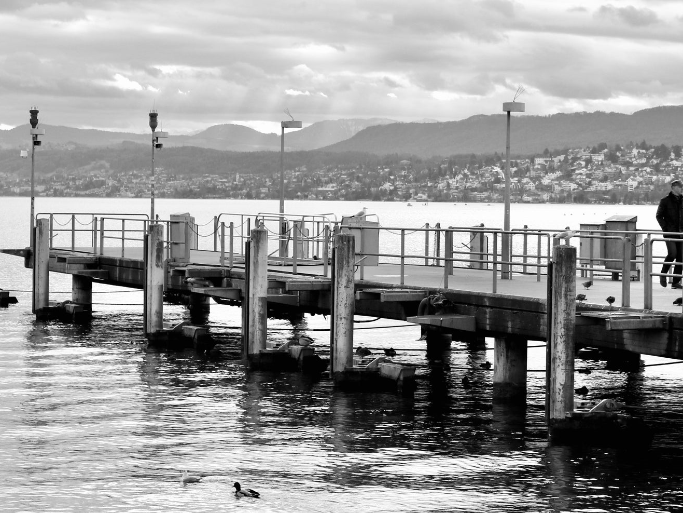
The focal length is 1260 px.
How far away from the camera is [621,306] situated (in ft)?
55.9

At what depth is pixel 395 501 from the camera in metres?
15.0

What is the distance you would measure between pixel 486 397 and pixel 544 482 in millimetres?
6626

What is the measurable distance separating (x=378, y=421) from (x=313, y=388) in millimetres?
3495

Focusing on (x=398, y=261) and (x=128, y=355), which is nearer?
(x=128, y=355)

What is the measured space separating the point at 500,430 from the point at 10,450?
23.6ft

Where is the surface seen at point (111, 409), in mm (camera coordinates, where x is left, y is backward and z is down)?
(3889, -21744, 2592)

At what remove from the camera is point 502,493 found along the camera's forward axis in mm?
15260

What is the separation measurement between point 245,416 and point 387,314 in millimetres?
3353

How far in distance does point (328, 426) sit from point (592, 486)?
5342 mm

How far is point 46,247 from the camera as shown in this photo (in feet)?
113

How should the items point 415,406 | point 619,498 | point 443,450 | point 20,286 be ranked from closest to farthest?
point 619,498 → point 443,450 → point 415,406 → point 20,286

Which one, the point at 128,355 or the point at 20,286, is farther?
the point at 20,286

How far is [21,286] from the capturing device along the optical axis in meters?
56.7

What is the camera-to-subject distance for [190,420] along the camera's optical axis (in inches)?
813

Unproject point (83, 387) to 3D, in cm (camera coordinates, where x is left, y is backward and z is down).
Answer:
(485, -2423, 247)

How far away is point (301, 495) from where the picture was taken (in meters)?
15.5

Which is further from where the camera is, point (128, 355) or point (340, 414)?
point (128, 355)

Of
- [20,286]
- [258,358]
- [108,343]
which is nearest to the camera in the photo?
[258,358]

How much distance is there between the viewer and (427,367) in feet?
88.3

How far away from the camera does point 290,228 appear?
1326 inches

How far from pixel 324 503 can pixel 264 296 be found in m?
9.55

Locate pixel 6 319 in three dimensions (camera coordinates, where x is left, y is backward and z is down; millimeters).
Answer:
(9678, -37445, 1829)
